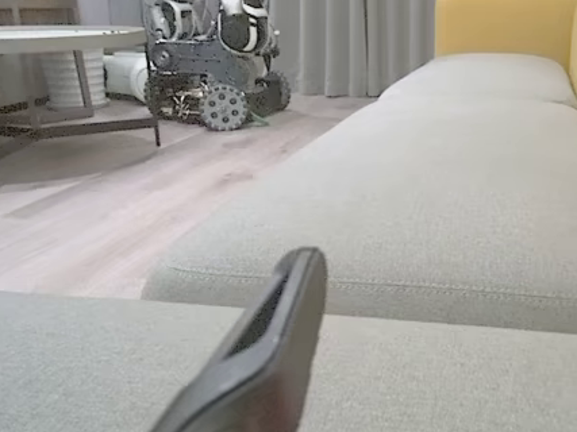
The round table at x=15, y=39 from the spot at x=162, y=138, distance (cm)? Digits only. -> 77
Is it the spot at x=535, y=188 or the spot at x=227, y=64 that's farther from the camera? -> spot at x=227, y=64
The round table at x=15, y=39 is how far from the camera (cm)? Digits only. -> 220
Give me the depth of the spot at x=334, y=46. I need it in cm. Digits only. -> 380
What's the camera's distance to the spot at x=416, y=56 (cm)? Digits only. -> 365
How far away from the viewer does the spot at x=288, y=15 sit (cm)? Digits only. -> 383
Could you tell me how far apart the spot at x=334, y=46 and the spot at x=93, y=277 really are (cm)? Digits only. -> 256
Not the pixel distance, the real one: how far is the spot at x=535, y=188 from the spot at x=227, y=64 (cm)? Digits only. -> 245
